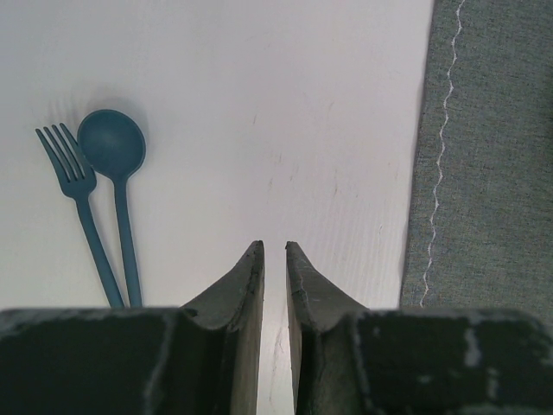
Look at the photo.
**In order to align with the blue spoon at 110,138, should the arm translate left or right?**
I'm going with left.

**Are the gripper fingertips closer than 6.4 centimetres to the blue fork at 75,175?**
no

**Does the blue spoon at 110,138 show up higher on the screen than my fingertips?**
Yes.

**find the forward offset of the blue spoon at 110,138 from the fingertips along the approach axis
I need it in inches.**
Roughly 3.6 inches.

